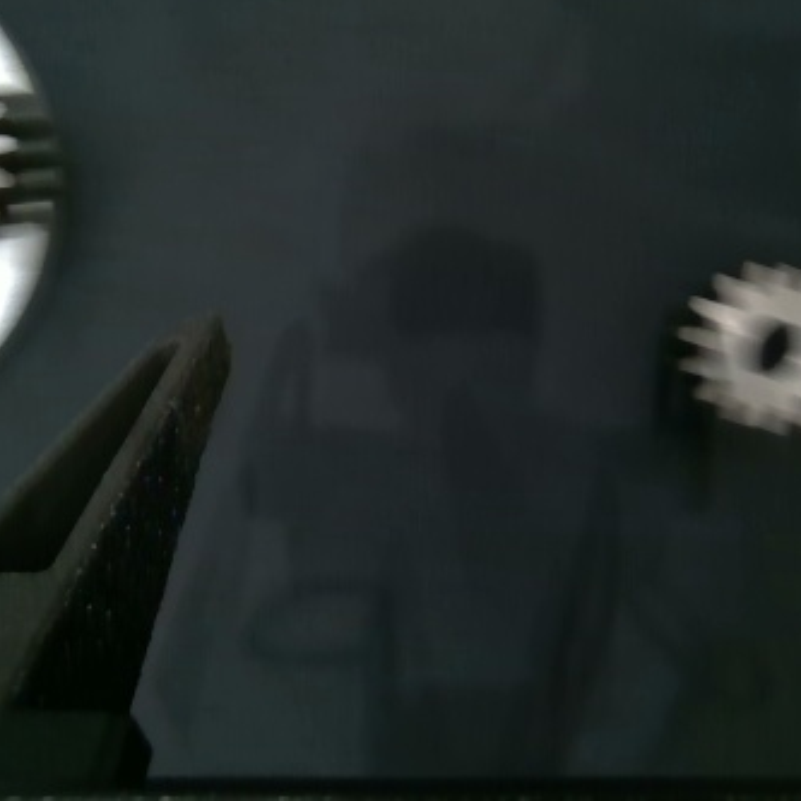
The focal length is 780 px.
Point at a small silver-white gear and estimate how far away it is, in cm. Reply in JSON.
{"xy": [770, 395], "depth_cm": 20.9}
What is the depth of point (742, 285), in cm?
21.0
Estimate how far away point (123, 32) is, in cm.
20.5
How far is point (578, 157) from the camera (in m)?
0.213
